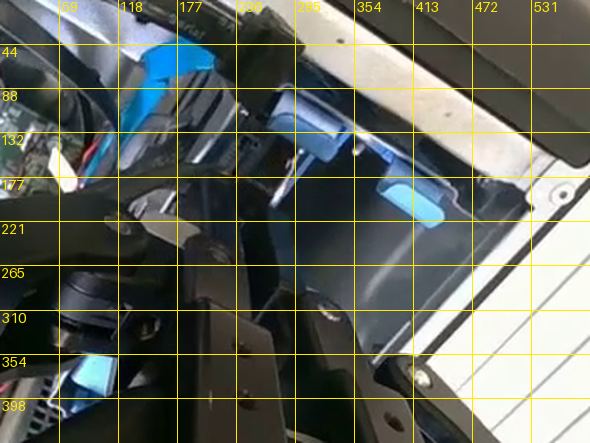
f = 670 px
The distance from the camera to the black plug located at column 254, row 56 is 11 cm.
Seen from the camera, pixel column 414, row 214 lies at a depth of 16 cm.
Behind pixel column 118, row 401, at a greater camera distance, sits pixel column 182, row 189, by 7 cm.
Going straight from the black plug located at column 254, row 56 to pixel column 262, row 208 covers 5 cm.
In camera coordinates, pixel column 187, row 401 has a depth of 8 cm.
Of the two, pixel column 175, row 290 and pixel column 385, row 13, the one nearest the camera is pixel column 175, row 290.
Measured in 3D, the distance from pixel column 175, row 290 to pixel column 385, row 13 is 7 cm.
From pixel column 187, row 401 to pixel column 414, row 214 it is 9 cm.
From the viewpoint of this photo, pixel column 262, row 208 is 16 cm away.
